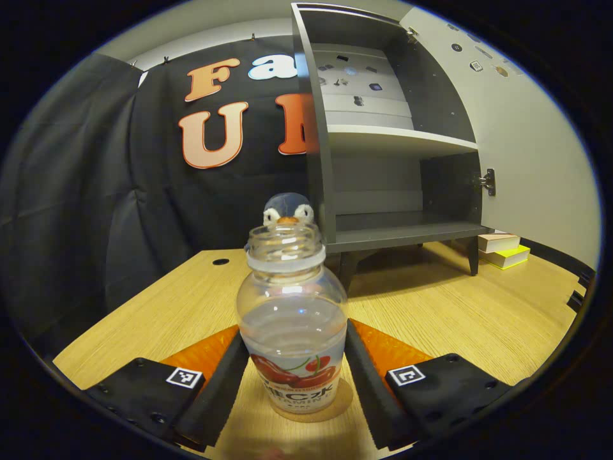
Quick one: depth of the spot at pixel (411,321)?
10.9 inches
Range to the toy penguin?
15.2 inches
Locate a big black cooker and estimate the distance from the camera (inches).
not in the image
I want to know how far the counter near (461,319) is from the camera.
9.5 inches
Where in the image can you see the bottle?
(293,319)
